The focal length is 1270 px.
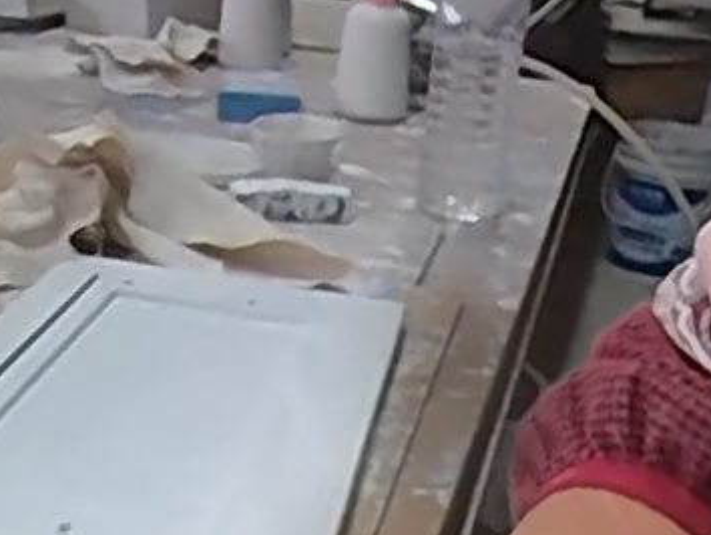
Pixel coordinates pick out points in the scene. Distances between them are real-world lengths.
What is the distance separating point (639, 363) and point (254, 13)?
3.380 ft

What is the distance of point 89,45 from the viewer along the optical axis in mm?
1195

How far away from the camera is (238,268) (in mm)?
676

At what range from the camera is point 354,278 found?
68.9cm

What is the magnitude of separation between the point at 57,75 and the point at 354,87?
0.919 feet

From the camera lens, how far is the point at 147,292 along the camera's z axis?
0.622m

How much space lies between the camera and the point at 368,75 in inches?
44.26

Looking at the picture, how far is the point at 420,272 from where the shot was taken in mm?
731

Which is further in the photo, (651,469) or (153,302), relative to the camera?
(153,302)

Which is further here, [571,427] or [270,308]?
[270,308]

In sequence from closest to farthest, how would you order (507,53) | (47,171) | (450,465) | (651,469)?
1. (651,469)
2. (450,465)
3. (47,171)
4. (507,53)

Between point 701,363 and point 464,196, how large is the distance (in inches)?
22.04

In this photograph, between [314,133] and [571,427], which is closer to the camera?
[571,427]

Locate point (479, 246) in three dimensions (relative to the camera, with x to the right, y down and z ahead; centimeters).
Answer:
(7.8, -1.3, 81.0)

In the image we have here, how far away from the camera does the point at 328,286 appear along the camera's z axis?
67.1 centimetres

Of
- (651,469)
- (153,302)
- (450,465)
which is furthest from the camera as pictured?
(153,302)

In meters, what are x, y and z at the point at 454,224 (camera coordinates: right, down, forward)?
(0.065, -0.028, 0.841)

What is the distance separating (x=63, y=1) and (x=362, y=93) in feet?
1.517

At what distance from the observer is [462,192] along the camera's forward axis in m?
0.864

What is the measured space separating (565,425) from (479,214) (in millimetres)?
541

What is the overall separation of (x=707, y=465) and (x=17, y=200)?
0.489 metres

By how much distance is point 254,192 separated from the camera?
30.89 inches

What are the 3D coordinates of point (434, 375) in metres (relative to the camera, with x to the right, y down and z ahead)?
(0.037, 0.051, 0.594)
